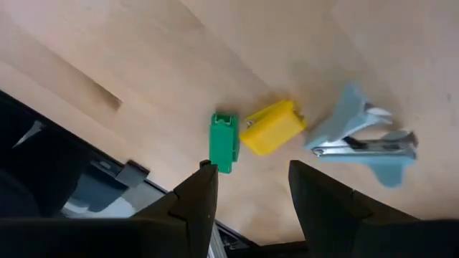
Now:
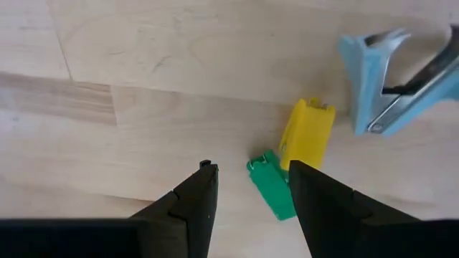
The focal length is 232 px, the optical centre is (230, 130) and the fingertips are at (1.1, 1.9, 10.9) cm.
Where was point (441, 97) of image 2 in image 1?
[368, 164]
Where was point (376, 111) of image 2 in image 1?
[328, 144]
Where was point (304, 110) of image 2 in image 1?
[287, 113]
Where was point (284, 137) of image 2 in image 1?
[255, 116]
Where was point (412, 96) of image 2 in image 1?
[354, 151]
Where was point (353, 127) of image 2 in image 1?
[307, 142]
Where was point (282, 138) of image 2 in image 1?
[252, 114]
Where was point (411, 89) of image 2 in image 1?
[357, 147]
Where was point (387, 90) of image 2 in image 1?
[345, 138]
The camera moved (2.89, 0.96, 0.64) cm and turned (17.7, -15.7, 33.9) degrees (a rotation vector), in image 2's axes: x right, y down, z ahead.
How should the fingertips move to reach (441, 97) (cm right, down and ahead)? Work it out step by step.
In image 1: (368, 164)
Lens distortion: small
Corrected for the turn = (368, 164) rotated by (-17.7, 15.7, -33.9) degrees = (497, 122)
Shift in x = 497 - 441 = 56 px
Pixels from centre = 497 - 230 = 267 px
Depth = (focal length * move right - pixels from centre * move ahead) / shift = (232 * 2.89 - 267 * 0.64) / 56 = (670.48 - 170.88) / 56 = 499.6 / 56 = 8.9 cm
Right of the camera = (x - centre x) * depth / focal length = (441 - 230) * 8.9 / 232 = 8.1 cm
Down from the camera = (y - centre y) * depth / focal length = (97 - 130) * 8.9 / 232 = -1.3 cm
From the fingertips = (right, down, depth) - fingertips = (8.1, -1.3, 8.9) - (1.1, 1.9, 10.9) = (7.0, -3.2, -2.0) cm
Would closing now pinch that exact spot? no
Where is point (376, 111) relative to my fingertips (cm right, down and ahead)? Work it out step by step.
In image 1: (328, 144)
Lens distortion: small
Corrected for the turn = (328, 144) rotated by (-17.7, 15.7, -33.9) degrees = (428, 132)
Shift in x = 428 - 376 = 52 px
Pixels from centre = 428 - 230 = 198 px
Depth = (focal length * move right - pixels from centre * move ahead) / shift = (232 * 2.89 - 198 * 0.64) / 52 = (670.48 - 126.72) / 52 = 543.76 / 52 = 10.5 cm
Right of the camera = (x - centre x) * depth / focal length = (376 - 230) * 10.5 / 232 = 6.6 cm
Down from the camera = (y - centre y) * depth / focal length = (111 - 130) * 10.5 / 232 = -0.9 cm
From the fingertips = (right, down, depth) - fingertips = (6.6, -0.9, 10.5) - (1.1, 1.9, 10.9) = (5.5, -2.8, -0.4) cm
Would closing now pinch that exact spot? no
